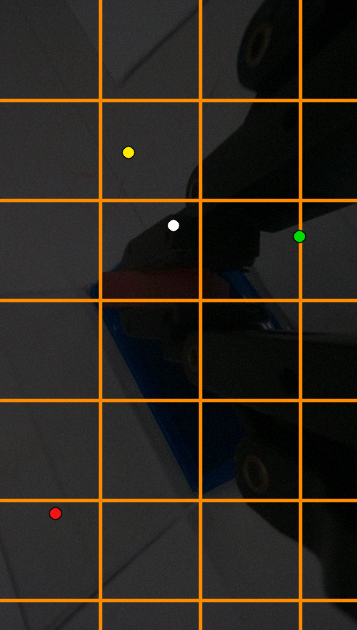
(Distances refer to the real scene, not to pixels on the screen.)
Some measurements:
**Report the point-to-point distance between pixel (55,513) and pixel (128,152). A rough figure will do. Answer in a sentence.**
The direct distance between pixel (55,513) and pixel (128,152) works out to 25 cm.

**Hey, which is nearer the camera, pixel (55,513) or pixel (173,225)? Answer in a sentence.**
Of pixel (55,513) and pixel (173,225), the one in front from the camera's view is pixel (173,225).

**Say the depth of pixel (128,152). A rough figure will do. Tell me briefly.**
The distance from the camera to pixel (128,152) is 22 cm.

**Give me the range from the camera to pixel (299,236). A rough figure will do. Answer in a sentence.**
Relative to the camera, pixel (299,236) sits at a depth of 17 cm.

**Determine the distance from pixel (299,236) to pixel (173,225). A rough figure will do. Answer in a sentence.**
In the real scene, pixel (299,236) and pixel (173,225) are separated by 11 cm, point to point.

